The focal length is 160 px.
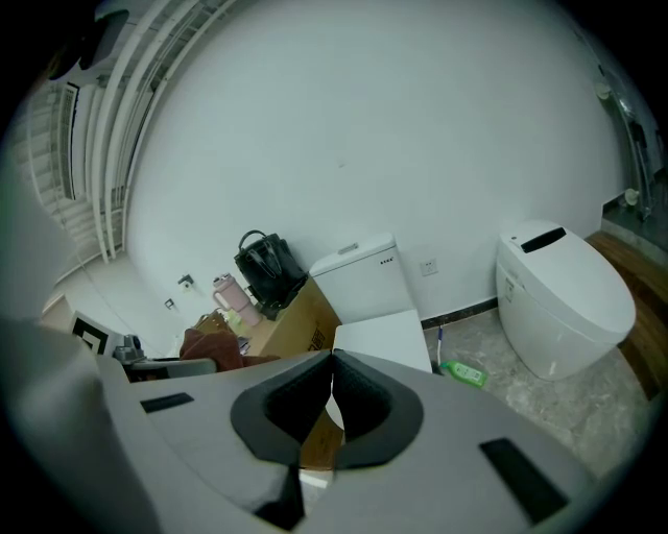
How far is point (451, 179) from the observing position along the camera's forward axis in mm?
531

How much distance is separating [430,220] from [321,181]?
20.51 inches

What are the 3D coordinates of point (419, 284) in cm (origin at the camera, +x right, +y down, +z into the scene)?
(44.8, 7.0, 78.1)

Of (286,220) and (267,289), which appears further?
(286,220)

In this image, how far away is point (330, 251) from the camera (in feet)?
2.624

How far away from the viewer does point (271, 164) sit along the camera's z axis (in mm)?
652

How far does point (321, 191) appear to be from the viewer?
26.48 inches

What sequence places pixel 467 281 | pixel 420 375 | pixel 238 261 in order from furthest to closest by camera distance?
pixel 467 281 → pixel 238 261 → pixel 420 375

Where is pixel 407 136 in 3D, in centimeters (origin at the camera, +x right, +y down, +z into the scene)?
(29.6, -55.3, 49.3)

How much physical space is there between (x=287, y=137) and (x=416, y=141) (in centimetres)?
56.7

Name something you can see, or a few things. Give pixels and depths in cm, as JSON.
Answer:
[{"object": "cloth", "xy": [210, 343], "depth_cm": 16.2}]

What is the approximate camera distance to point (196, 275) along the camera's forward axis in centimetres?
116.7

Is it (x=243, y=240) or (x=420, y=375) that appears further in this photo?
(x=243, y=240)

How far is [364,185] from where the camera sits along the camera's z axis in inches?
24.65

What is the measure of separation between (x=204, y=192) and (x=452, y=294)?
1.641 metres

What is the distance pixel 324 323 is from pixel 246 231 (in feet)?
2.279

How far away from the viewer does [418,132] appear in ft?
1.564

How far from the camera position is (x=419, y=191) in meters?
0.588
